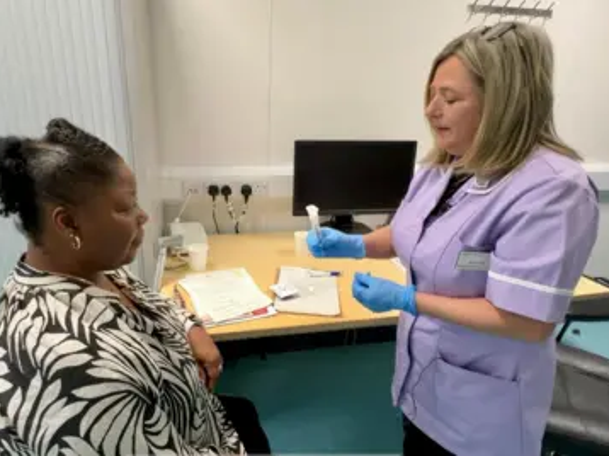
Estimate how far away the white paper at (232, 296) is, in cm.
144.6
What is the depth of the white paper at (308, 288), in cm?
147.9
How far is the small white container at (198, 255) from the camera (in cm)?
165.2
